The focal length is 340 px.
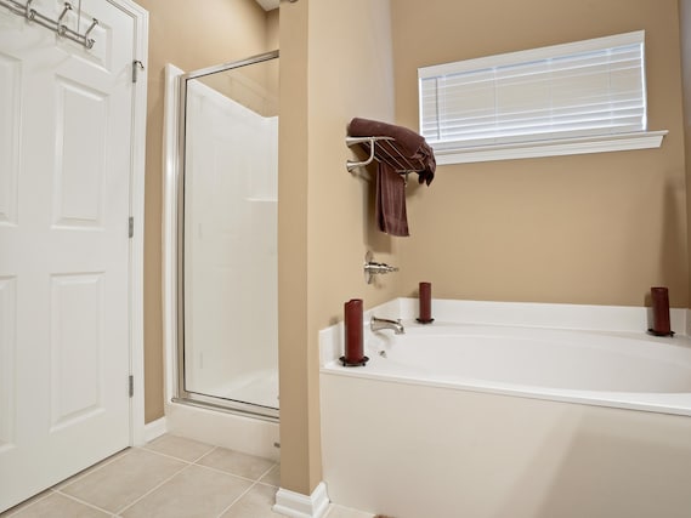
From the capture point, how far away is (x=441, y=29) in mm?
2265

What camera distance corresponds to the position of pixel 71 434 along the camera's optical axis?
58.7 inches

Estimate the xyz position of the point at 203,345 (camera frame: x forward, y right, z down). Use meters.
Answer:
(2.04, -0.83, 0.50)

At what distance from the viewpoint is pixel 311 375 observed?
50.5 inches

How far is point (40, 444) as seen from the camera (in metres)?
1.39

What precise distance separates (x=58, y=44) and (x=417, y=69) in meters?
1.93

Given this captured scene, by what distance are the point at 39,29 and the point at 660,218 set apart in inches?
120

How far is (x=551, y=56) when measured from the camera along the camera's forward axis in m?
2.01

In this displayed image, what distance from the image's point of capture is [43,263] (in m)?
1.40

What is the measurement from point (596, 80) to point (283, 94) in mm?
1863

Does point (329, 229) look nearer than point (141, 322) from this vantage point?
Yes

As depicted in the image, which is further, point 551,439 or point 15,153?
point 15,153

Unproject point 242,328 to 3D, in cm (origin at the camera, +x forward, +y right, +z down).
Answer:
(225, -66, 45)

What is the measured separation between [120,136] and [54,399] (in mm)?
1196

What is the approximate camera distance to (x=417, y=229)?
2338mm

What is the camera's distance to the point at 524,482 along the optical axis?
1019 mm

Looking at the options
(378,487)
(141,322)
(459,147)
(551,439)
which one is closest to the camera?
(551,439)

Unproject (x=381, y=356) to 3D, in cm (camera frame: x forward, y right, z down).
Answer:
(164, 18, 47)

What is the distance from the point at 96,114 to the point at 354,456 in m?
1.83

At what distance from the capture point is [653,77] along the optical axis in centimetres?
183

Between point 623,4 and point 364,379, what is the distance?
2499mm

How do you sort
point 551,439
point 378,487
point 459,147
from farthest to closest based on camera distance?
point 459,147 → point 378,487 → point 551,439

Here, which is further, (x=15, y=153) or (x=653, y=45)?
(x=653, y=45)
